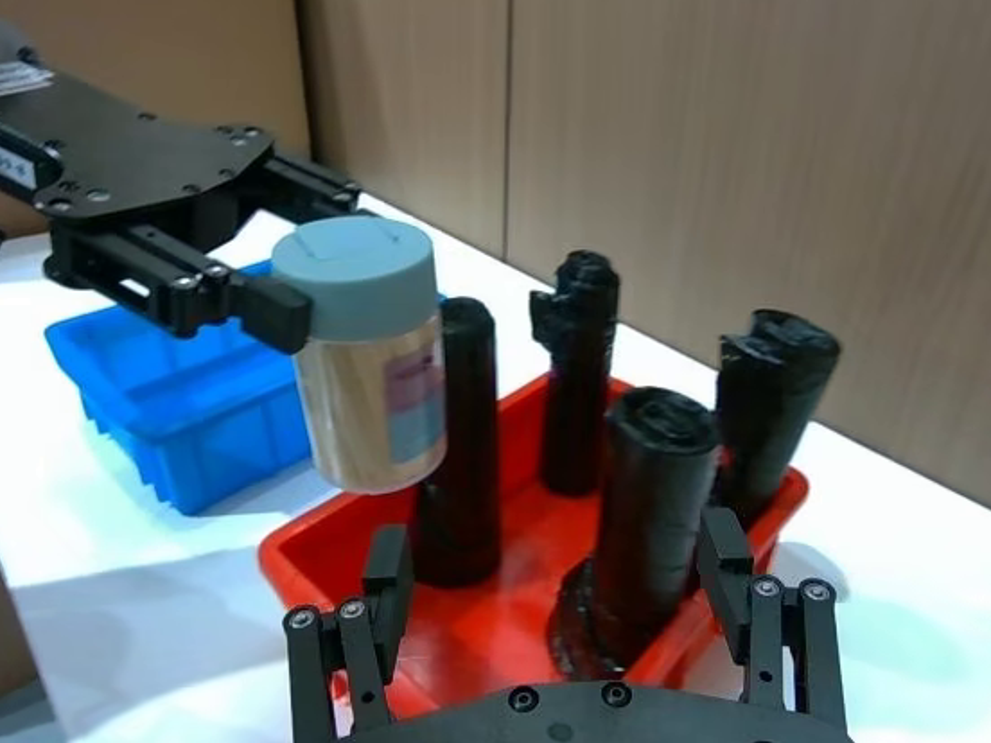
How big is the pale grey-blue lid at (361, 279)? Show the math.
Physical span ≈ 4.4 cm
Edge pixels: (280, 279), (435, 279)
Span in the image = 435 − 280 = 155 px
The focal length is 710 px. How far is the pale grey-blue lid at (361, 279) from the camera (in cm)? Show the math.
Depth = focal length × physical span ÷ span in the image = 710 × 4.4 ÷ 155 = 20.2 cm
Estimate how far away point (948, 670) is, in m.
0.370
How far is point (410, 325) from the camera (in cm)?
21.2
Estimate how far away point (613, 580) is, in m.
0.304
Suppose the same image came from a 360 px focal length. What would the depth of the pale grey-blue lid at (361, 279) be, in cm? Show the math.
Depth = focal length × physical span ÷ span in the image = 360 × 4.4 ÷ 155 = 10.2 cm
